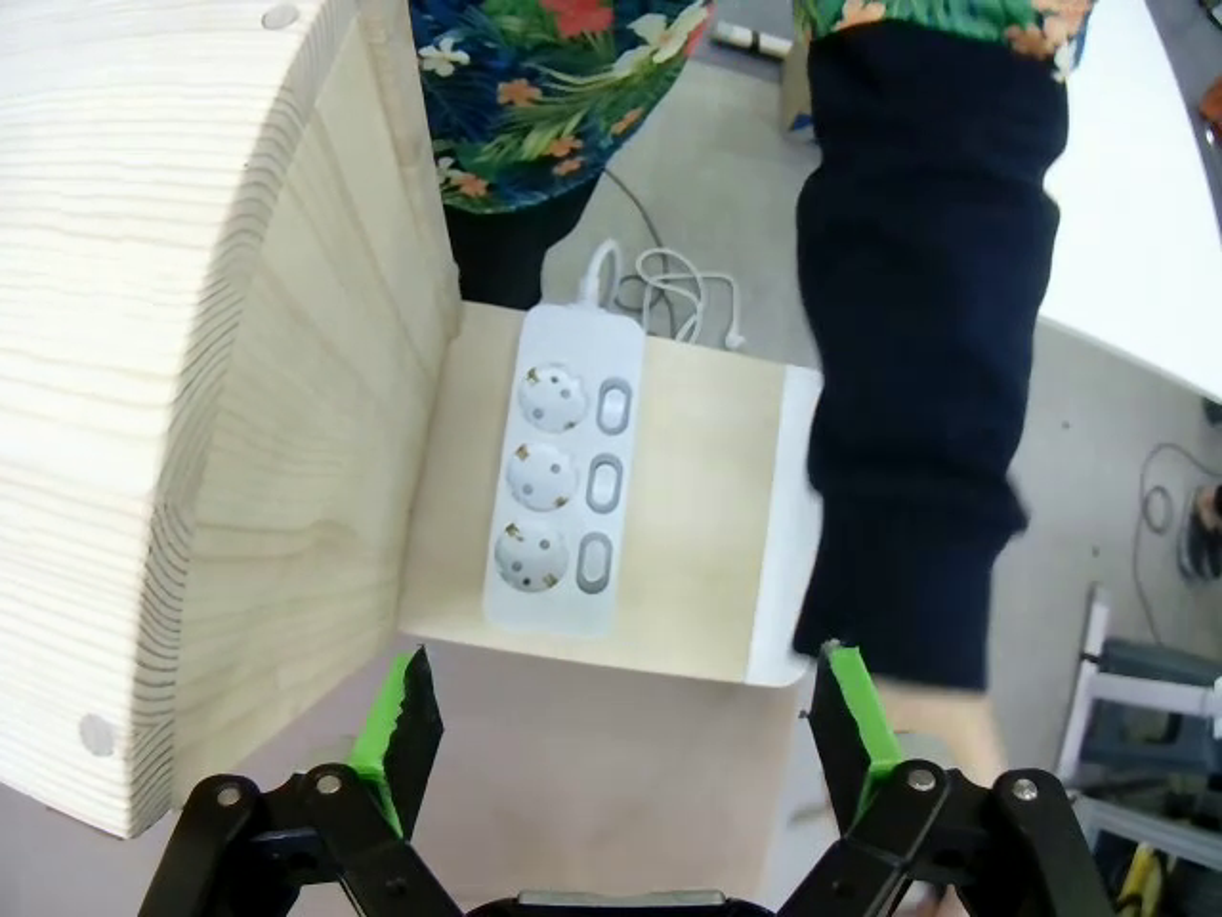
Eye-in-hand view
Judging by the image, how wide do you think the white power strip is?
6.8cm.
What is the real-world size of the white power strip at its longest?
17.4cm.
